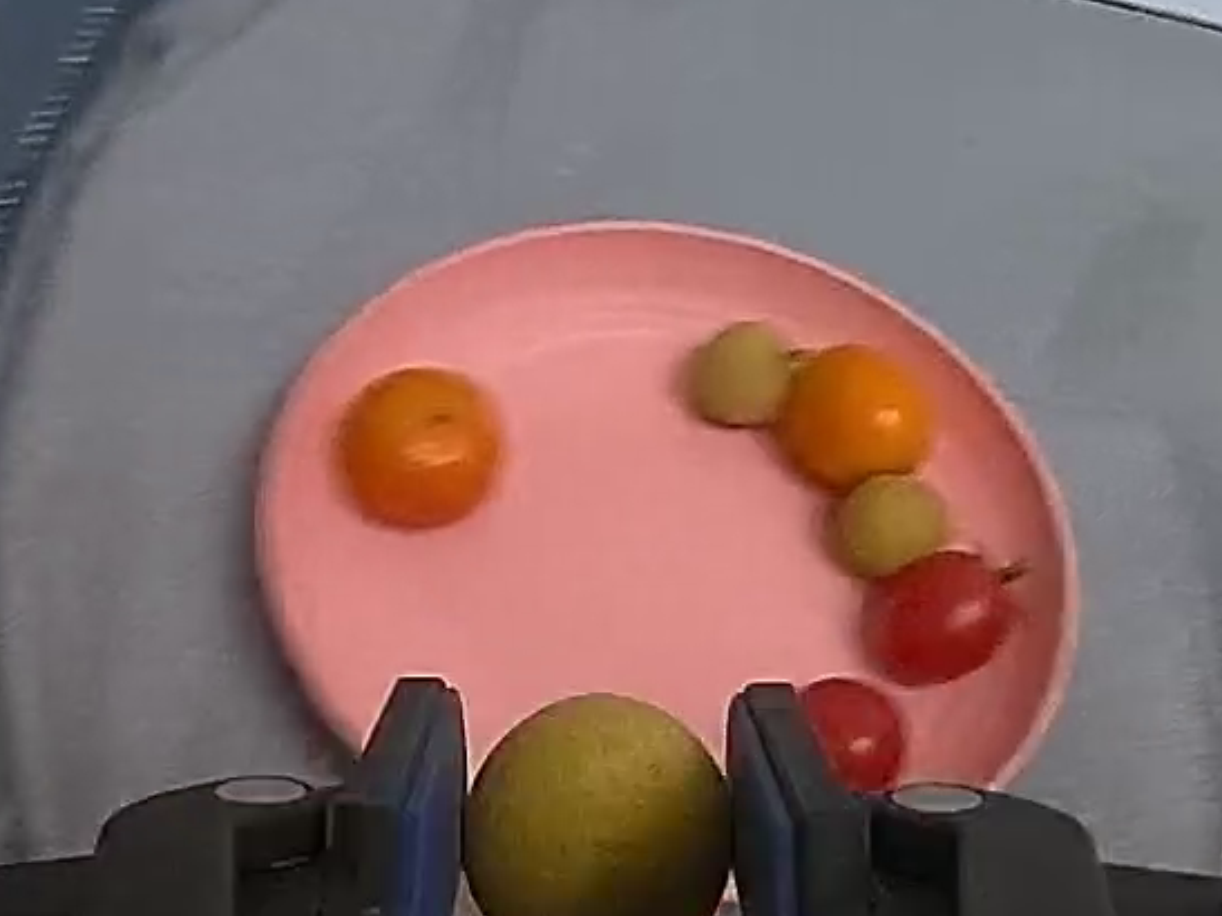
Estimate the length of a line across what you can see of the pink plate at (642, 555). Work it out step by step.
Real size ≈ 20.4 cm
Edge pixels: (259, 472), (1065, 519)
Size in pixels = √((1065 − 259)² + (519 − 472)²) = 807 px
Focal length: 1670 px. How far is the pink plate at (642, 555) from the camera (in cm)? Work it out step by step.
Distance = focal length × real size ÷ size in pixels = 1670 × 20.4 ÷ 807 = 42.2 cm
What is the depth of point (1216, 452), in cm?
46.9
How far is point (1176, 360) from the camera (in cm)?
49.2
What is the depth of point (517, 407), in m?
0.441
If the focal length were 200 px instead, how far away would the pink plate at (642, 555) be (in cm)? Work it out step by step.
Distance = focal length × real size ÷ size in pixels = 200 × 20.4 ÷ 807 = 5.1 cm
